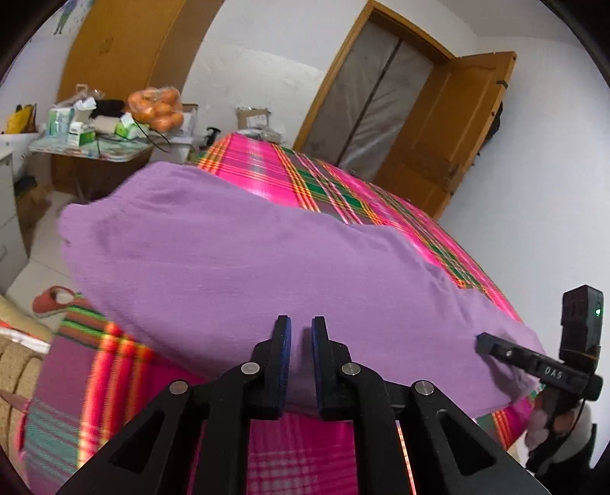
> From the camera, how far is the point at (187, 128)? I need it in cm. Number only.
128.3
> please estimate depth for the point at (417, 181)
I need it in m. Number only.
1.379
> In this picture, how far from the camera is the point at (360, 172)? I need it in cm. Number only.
204.7
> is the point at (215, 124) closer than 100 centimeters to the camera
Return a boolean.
false
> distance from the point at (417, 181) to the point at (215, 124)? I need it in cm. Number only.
147.8
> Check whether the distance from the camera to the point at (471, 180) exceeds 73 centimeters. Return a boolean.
true
